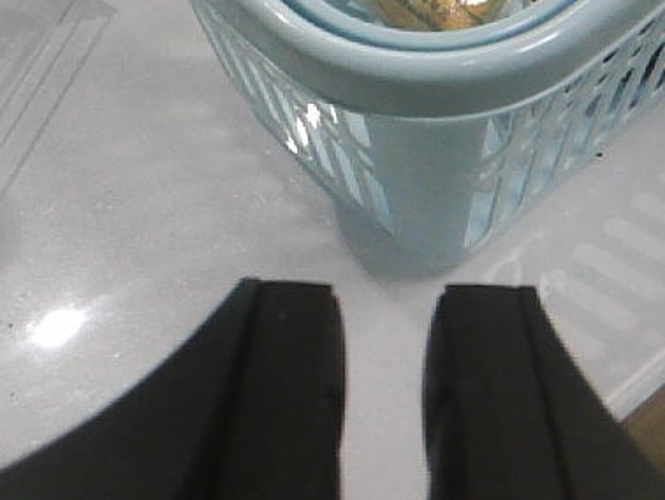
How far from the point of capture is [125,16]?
47.7 centimetres

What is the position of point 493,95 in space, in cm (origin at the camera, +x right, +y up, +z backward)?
(4.0, 3.8, -21.0)

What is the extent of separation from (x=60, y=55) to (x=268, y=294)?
39.6 centimetres

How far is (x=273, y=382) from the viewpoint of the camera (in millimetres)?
95

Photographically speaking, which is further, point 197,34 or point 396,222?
point 197,34

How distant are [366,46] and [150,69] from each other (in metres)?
0.274

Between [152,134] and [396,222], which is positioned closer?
[396,222]

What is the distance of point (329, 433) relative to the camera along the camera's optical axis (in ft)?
0.286

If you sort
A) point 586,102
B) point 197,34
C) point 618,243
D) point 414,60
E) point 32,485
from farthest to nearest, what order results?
point 197,34 > point 618,243 > point 586,102 > point 414,60 > point 32,485

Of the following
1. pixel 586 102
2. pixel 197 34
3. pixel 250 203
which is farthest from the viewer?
pixel 197 34

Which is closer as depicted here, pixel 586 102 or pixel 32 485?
pixel 32 485

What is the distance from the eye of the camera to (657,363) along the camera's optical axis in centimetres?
35.6

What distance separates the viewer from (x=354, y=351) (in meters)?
0.373

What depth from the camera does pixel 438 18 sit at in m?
0.390

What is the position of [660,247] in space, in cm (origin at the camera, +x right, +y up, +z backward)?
(14.5, 0.1, -37.8)

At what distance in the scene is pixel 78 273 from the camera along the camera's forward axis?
0.405m

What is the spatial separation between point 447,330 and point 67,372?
30.8 centimetres

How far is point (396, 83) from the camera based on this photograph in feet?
0.681

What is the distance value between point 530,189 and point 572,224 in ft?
0.120

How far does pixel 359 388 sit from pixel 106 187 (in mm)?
160

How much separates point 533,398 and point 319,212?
0.317 metres

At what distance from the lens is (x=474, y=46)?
20.6cm

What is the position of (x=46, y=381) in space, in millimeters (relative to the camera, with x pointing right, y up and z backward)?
(-119, -54, -383)
